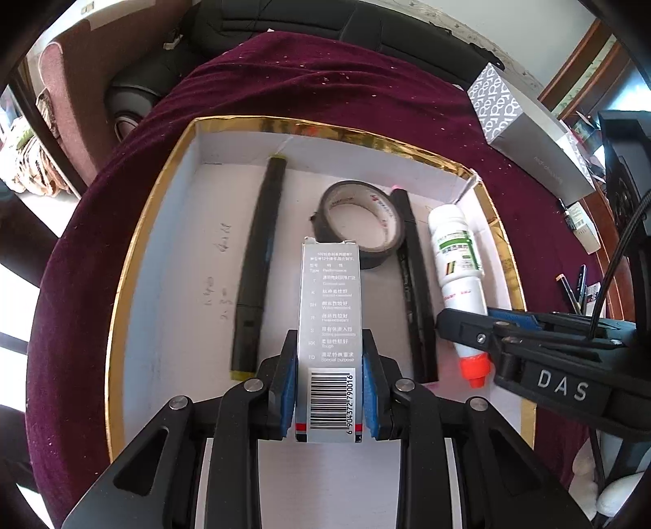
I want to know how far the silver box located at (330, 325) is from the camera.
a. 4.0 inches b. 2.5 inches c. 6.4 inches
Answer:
a
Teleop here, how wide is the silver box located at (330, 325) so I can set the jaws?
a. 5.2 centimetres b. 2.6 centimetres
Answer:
b
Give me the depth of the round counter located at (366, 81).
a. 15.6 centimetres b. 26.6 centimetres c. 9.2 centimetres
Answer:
b
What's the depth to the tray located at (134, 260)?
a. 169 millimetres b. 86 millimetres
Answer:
b
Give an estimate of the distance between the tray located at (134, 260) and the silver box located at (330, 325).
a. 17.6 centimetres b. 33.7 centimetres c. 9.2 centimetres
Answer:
c
